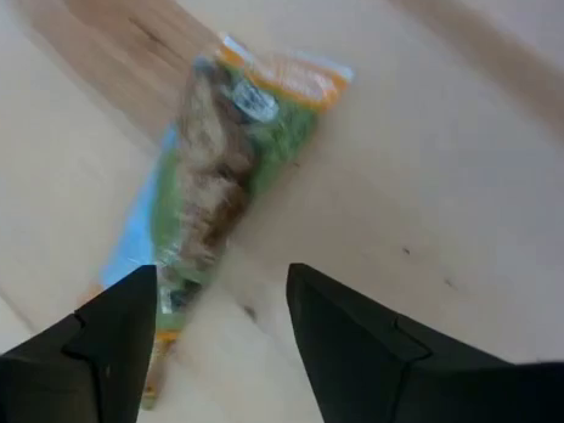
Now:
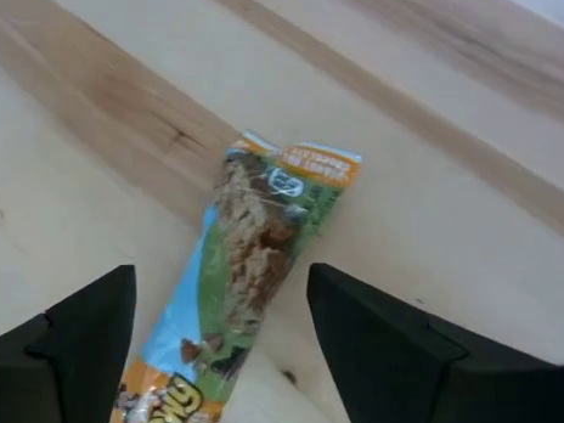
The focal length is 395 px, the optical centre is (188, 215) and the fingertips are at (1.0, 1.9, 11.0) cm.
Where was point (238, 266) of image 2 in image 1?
[192, 197]
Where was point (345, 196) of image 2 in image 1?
[327, 118]
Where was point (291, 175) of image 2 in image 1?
[262, 93]
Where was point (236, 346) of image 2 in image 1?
[188, 280]
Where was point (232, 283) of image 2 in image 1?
[186, 215]
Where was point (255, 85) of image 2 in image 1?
out of view
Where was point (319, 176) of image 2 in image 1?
[294, 96]
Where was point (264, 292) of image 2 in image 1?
[218, 228]
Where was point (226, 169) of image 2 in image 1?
[191, 83]
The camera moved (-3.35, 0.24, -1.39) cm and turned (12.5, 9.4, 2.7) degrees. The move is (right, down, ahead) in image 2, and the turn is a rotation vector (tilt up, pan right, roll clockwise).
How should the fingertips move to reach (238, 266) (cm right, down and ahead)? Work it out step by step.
Same point in image 1: (192, 197)
Lens distortion: small
Without the rotation = (192, 197) rotated by (-12.5, -9.4, -2.7) degrees = (127, 286)
Disparity in x = 127 - 238 = -111 px
Pixels from centre = 127 - 188 = -61 px
Depth = (focal length · move right - pixels from centre · move ahead) / disparity = (395 · (-3.35) - (-61) · (-1.39)) / (-111) = (-1323.25 - 84.79) / (-111) = -1408.04 / (-111) = 12.7 cm
Right of the camera = (x - centre x) · depth / focal length = (238 - 188) · 12.7 / 395 = 1.6 cm
Down from the camera = (y - centre y) · depth / focal length = (266 - 215) · 12.7 / 395 = 1.6 cm
Offset = (right, down, depth) - fingertips = (1.6, 1.6, 12.7) - (1.0, 1.9, 11.0) = (0.6, -0.3, 1.7) cm
Is that point where the fingertips would close? no
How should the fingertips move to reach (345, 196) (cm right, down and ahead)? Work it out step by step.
Same point in image 1: (327, 118)
Lens distortion: small
Without the rotation = (327, 118) rotated by (-12.5, -9.4, -2.7) degrees = (252, 204)
Disparity in x = 252 - 345 = -93 px
Pixels from centre = 252 - 188 = 64 px
Depth = (focal length · move right - pixels from centre · move ahead) / disparity = (395 · (-3.35) - 64 · (-1.39)) / (-93) = (-1323.25 - (-88.96)) / (-93) = -1234.29 / (-93) = 13.3 cm
Right of the camera = (x - centre x) · depth / focal length = (345 - 188) · 13.3 / 395 = 5.3 cm
Down from the camera = (y - centre y) · depth / focal length = (196 - 215) · 13.3 / 395 = -0.6 cm
Offset = (right, down, depth) - fingertips = (5.3, -0.6, 13.3) - (1.0, 1.9, 11.0) = (4.3, -2.5, 2.3) cm
Is that point where the fingertips would close? no
